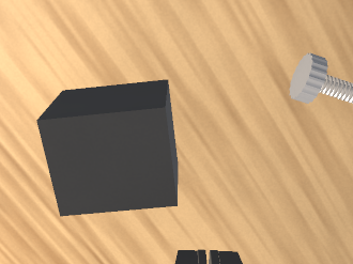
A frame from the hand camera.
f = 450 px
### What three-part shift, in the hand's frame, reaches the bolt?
Right: 32 millimeters / up: 40 millimeters / forward: 29 millimeters

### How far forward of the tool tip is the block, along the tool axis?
Around 15 millimeters

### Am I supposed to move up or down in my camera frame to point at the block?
Up

